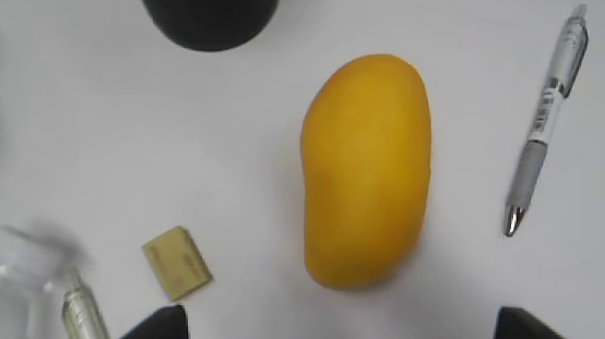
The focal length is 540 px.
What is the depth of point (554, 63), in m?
0.31
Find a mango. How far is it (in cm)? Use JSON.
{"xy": [365, 171], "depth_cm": 23.6}
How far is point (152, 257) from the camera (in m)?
0.27
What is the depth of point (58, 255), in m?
0.26
